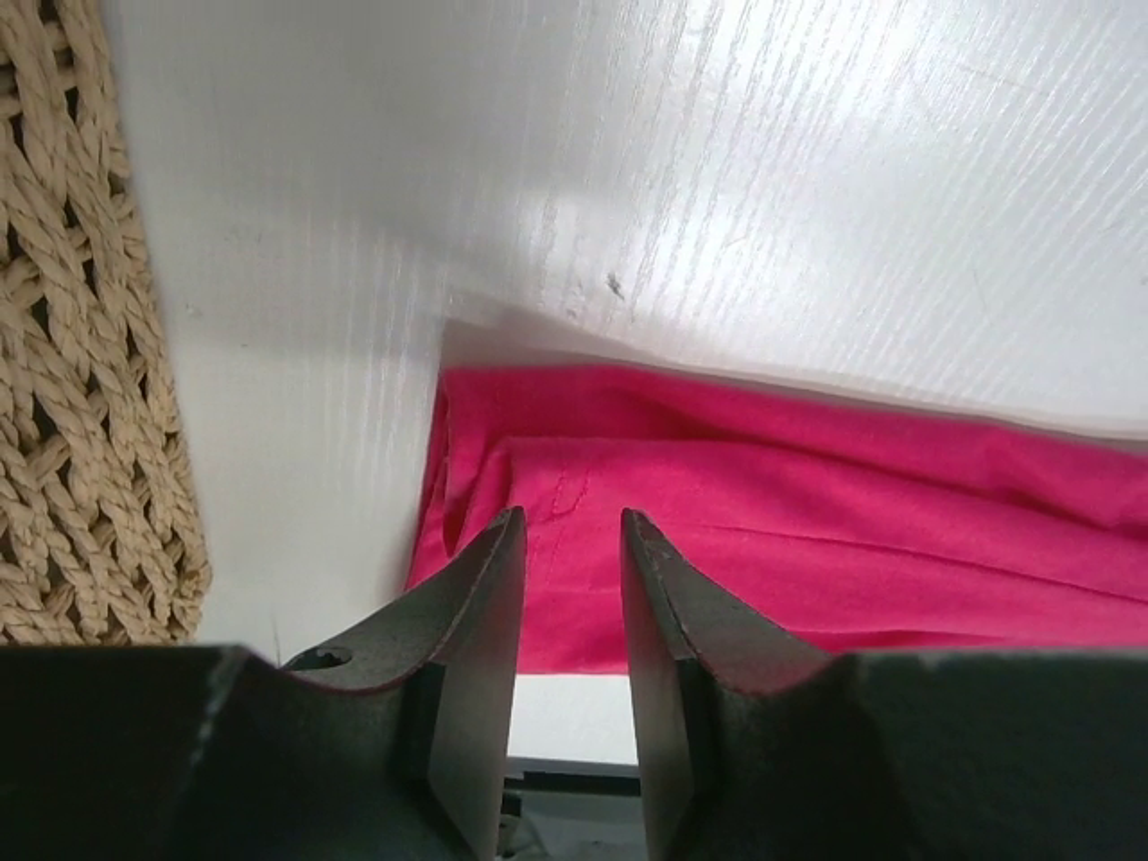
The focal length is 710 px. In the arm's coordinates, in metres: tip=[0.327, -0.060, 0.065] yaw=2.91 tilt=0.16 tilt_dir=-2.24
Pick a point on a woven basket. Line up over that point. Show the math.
Woven basket: at (101, 539)
Going straight down, the gripper lands at: (564, 438)
Gap right in the image ≈ -0.109 m
Gap up in the image ≈ -0.012 m
Image right, in the arm's axes = (cos(yaw), sin(yaw)) = (cos(2.91), sin(2.91)) = (-0.973, 0.230)
Image up, in the arm's axes = (-sin(yaw), cos(yaw)) = (-0.230, -0.973)
Move = gap right × image right + gap up × image up = -0.109 × (-0.973, 0.230) + (-0.012) × (-0.230, -0.973) = (0.109, -0.013) m
Target = tip + move = (0.327, -0.060) + (0.109, -0.013) = (0.436, -0.073) m
Distance to move = √(0.109² + (-0.013)²) = 0.110 m
Lined up already (within 0.02 m)? 0.110 ≥ 0.02, so no
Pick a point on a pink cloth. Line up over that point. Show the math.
Pink cloth: at (870, 528)
Going straight down, the gripper lands at: (564, 438)
Gap right in the image ≈ 0.088 m
Gap up in the image ≈ -0.043 m
Image right, in the arm's axes = (cos(yaw), sin(yaw)) = (cos(2.91), sin(2.91)) = (-0.973, 0.230)
Image up, in the arm's axes = (-sin(yaw), cos(yaw)) = (-0.230, -0.973)
Move = gap right × image right + gap up × image up = 0.088 × (-0.973, 0.230) + (-0.043) × (-0.230, -0.973) = (-0.076, 0.062) m
Target = tip + move = (0.327, -0.060) + (-0.076, 0.062) = (0.251, 0.002) m
Distance to move = √((-0.076)² + 0.062²) = 0.098 m
Lined up already (within 0.02 m)? 0.098 ≥ 0.02, so no
